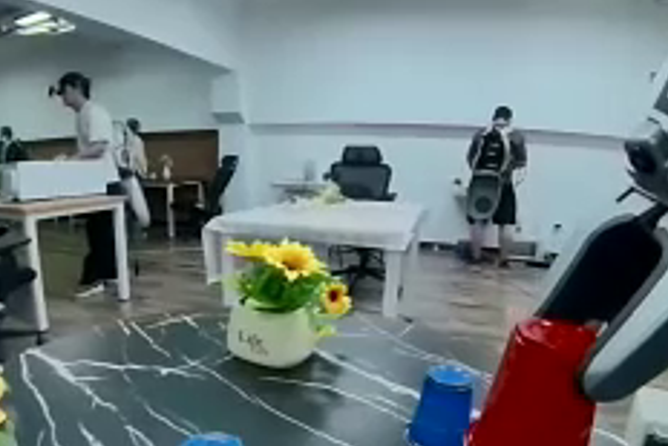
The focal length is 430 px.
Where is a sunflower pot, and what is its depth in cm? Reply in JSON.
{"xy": [266, 338], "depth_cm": 58.9}
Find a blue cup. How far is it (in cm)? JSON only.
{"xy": [444, 407], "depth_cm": 40.9}
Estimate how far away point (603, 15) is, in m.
3.921
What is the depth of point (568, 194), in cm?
454.3
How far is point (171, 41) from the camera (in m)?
4.059
